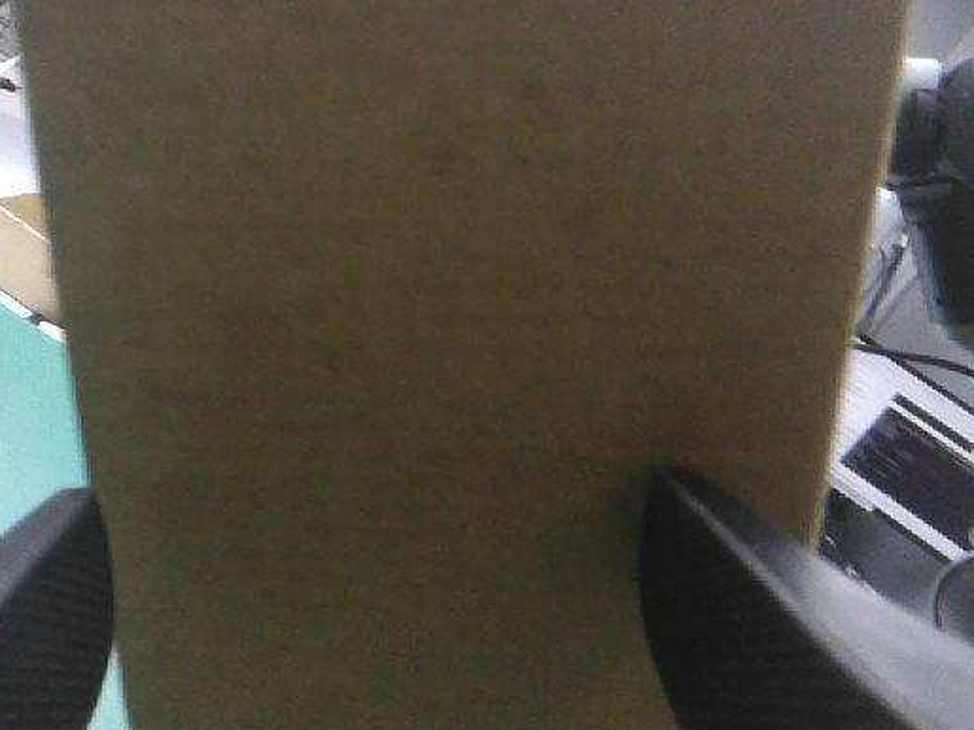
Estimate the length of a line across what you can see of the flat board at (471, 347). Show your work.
True size ≈ 9.3 cm
Endpoints: (70, 347), (846, 347)
Size in the image = 846 - 70 = 776 px
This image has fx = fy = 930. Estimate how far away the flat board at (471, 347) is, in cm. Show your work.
Distance from the camera = focal length × true size / size in the image = 930 × 9.3 / 776 = 11.1 cm
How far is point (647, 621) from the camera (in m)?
0.118
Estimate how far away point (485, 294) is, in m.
0.111
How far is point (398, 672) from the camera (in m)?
0.129
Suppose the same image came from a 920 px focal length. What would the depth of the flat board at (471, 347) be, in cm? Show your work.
Distance from the camera = focal length × true size / size in the image = 920 × 9.3 / 776 = 11.0 cm
